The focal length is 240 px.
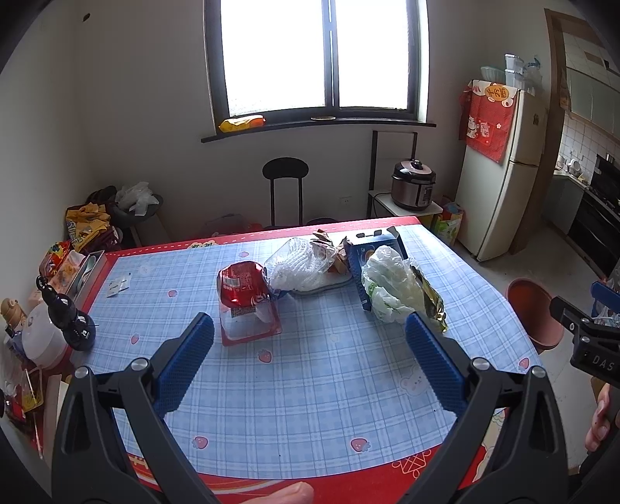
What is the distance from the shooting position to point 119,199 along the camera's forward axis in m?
0.95

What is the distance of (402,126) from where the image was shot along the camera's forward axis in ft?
4.57

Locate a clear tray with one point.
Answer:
(250, 330)

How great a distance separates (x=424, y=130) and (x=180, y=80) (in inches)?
63.46

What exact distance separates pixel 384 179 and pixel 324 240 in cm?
125.5

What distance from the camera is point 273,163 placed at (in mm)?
1188

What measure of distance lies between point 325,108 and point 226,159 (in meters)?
0.69

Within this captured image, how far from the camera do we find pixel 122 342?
39.7cm

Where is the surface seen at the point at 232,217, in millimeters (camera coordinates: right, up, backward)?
(-492, 197, -1435)

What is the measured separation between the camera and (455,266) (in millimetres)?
534

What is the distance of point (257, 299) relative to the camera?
16.83 inches

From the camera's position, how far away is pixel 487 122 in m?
1.13

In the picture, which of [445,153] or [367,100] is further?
[445,153]

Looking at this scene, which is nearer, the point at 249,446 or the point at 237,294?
the point at 249,446

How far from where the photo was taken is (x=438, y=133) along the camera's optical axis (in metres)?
1.47

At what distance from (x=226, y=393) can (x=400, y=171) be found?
1353 millimetres

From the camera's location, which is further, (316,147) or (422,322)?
(316,147)

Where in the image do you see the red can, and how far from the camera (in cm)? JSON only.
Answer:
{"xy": [242, 287], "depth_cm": 44.0}

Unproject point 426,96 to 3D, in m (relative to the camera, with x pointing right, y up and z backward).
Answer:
(0.828, 1.090, -1.308)
